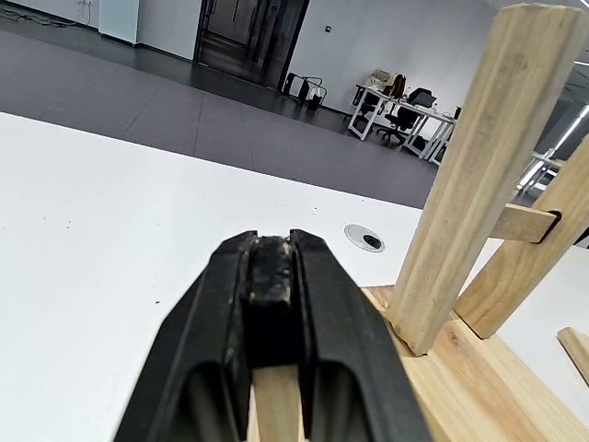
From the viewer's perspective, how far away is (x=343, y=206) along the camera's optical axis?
466 millimetres

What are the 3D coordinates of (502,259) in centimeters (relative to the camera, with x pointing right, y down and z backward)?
(19.6, 2.3, -26.5)

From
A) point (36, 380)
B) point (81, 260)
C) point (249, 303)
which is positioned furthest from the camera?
point (81, 260)

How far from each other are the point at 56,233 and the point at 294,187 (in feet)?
1.029

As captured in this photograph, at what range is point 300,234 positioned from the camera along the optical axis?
85mm

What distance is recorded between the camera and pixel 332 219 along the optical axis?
1.363 ft

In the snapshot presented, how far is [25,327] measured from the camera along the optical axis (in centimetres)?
16.4

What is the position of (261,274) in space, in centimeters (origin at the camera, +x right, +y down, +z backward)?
(-0.8, 1.0, -7.0)

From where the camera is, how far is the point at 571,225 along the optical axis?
22.5 centimetres

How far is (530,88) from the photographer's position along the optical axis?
13.3 cm

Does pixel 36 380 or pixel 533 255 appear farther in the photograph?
pixel 533 255

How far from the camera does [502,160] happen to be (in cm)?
14.7

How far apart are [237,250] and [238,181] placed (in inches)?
13.74

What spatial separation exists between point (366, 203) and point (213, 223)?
31.0cm

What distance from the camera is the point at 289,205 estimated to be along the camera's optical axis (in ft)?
1.320

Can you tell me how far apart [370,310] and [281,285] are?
21mm

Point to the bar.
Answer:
(275, 409)

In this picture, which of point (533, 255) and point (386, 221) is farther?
point (386, 221)
